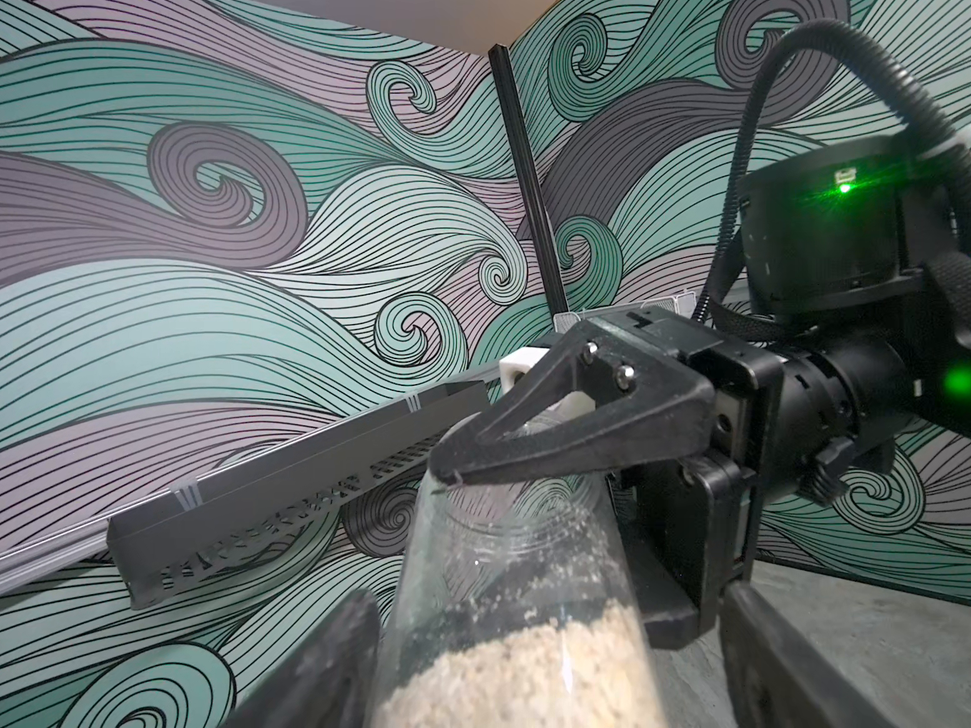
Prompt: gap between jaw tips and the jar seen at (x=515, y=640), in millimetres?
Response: 14

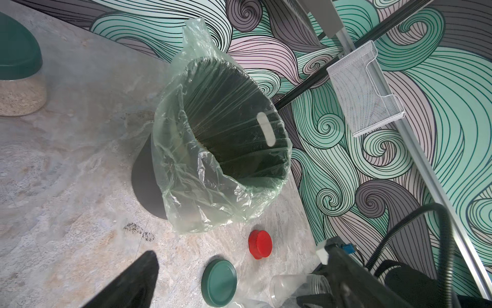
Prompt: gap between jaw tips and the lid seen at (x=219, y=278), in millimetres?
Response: 342

